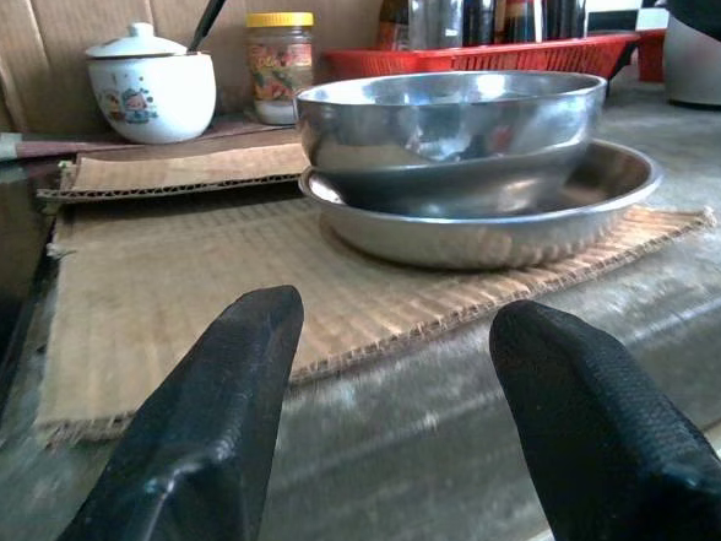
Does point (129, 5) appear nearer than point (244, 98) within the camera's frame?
Yes

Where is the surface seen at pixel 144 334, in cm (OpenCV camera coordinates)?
(-7.4, 2.2, 17.0)

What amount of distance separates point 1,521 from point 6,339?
0.270ft

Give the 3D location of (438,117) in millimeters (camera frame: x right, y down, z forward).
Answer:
(29, -58, 186)

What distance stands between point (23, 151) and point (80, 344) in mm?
389

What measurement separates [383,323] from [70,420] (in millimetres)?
94

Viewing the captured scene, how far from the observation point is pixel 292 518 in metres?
0.131

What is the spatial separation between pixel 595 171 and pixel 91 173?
325 mm

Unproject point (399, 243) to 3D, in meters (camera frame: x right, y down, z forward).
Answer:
(0.015, -0.010, 0.191)

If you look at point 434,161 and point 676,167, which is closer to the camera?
point 434,161

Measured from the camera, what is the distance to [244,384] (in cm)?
6.6

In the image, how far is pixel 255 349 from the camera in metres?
0.074

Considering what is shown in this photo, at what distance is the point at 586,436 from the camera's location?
2.67 inches

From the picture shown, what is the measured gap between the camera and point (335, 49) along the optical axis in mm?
640

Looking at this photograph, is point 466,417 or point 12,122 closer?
point 466,417

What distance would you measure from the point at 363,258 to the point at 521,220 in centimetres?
7.3

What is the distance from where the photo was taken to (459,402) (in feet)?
0.478

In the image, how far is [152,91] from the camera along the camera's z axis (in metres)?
0.455

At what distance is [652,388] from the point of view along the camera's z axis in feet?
0.219

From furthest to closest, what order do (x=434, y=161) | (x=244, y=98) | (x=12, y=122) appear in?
(x=244, y=98) > (x=12, y=122) > (x=434, y=161)

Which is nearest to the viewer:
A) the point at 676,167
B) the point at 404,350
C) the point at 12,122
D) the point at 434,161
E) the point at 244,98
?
the point at 404,350

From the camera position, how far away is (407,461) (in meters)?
0.142

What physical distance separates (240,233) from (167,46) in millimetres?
311
